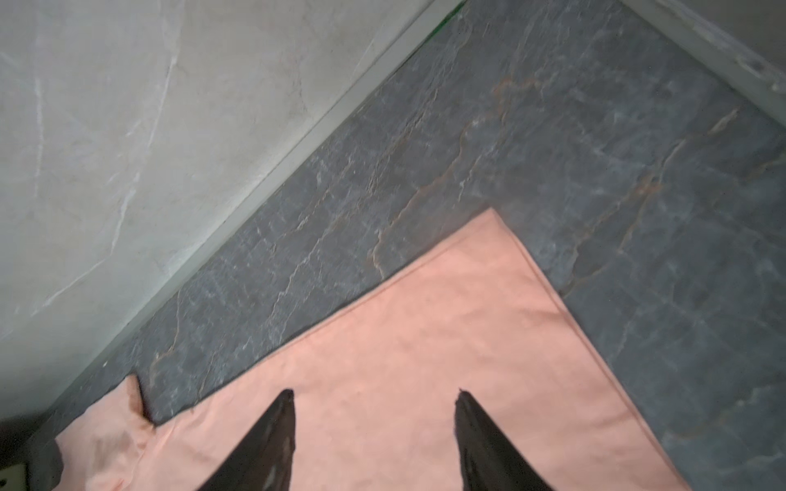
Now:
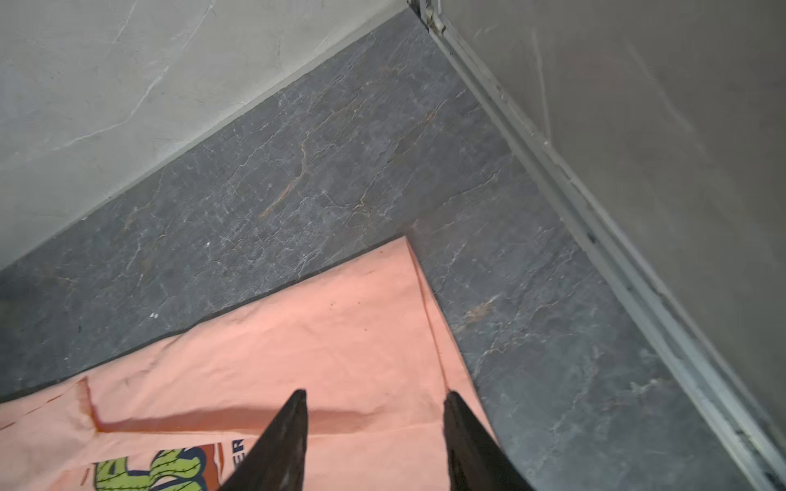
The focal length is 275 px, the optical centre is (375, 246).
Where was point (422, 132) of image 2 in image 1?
[629, 223]
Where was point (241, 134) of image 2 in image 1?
[270, 237]
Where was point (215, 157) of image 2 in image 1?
[242, 278]
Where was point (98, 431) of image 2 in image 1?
out of view
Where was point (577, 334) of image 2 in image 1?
out of view
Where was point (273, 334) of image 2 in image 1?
out of view
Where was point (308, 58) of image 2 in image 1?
[346, 86]
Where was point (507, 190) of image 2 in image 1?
out of view
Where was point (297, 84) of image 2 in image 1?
[339, 141]
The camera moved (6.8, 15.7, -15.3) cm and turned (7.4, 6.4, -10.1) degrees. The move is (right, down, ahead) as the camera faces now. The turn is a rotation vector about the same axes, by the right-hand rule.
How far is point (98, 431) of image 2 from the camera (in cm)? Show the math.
Match in image 1: out of view, so can't triangulate
Estimated depth ≈ 32.6 cm
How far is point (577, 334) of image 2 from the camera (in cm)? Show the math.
Match in image 1: out of view, so can't triangulate
Estimated depth ≈ 23.0 cm
